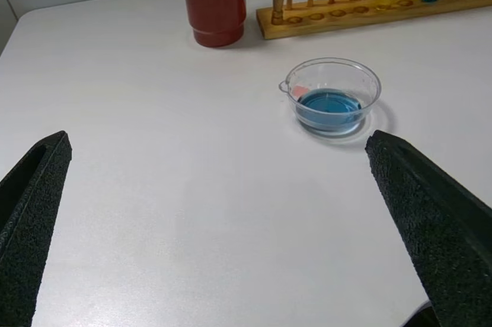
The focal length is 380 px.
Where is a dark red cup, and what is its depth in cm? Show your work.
Position in the image: (216, 5)
Endpoints: (187, 5), (245, 0)
Apparent size = sqrt((245 - 187)**2 + (5 - 0)**2) = 58 px
Actual size ~ 7.2 cm
Distance from the camera = focal length * actual size / apparent size = 380 * 7.2 / 58 = 47.2 cm
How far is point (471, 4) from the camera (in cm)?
48.3
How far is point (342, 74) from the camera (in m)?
0.41
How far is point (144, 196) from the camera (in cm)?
35.7
